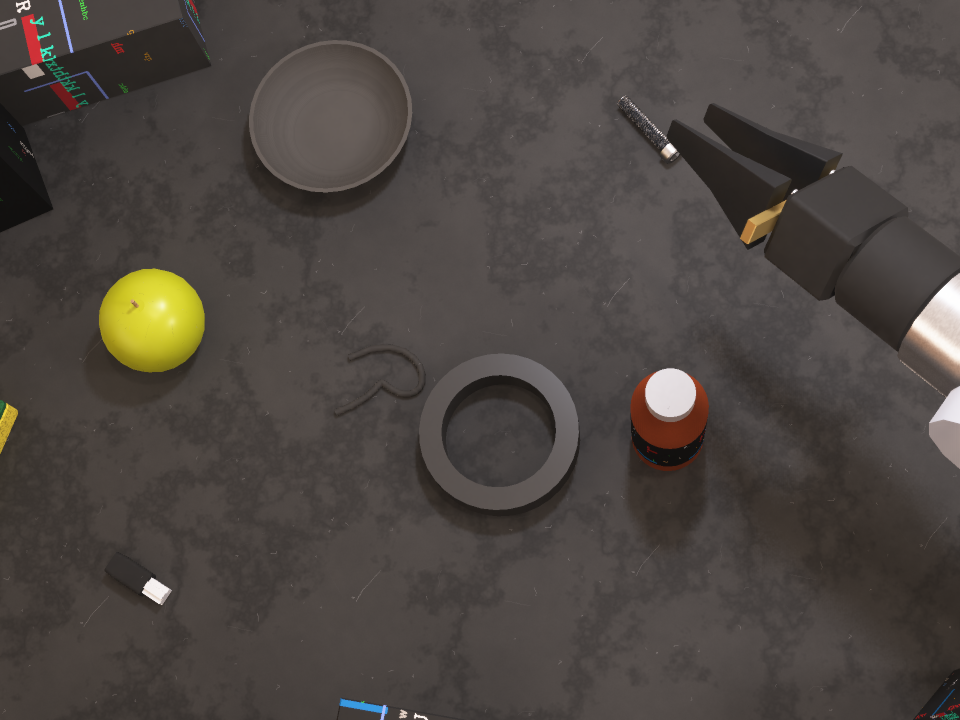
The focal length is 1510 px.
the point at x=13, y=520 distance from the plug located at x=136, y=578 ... 10.4 centimeters
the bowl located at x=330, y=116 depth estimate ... 109.7 centimeters
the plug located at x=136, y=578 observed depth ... 101.0 centimeters
